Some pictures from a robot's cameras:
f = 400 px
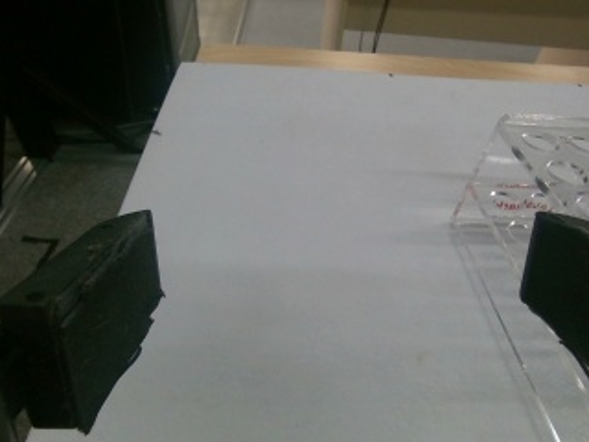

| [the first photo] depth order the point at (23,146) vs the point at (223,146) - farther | the point at (23,146) |
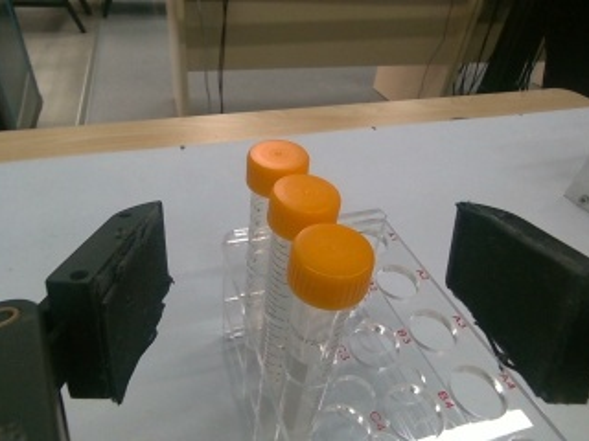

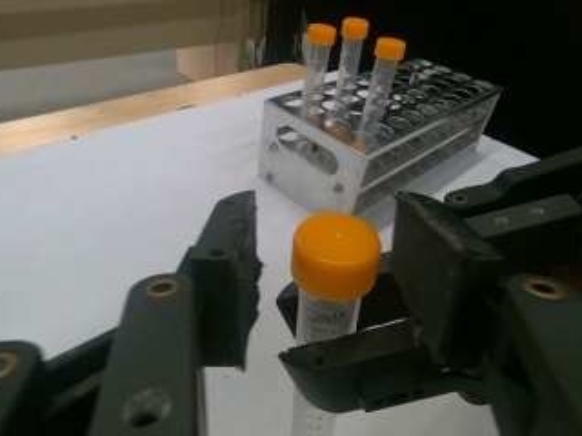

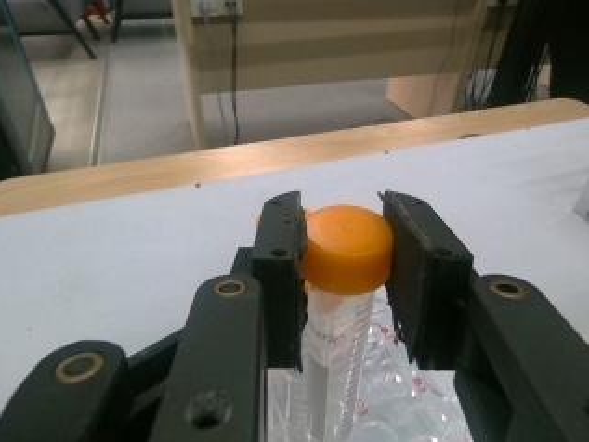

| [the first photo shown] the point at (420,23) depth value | 141.8cm |
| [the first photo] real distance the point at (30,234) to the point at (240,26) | 175.9cm |
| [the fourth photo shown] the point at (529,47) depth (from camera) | 131.8cm |
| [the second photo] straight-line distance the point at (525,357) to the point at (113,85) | 238.6cm |
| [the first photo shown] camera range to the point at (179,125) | 29.7cm |
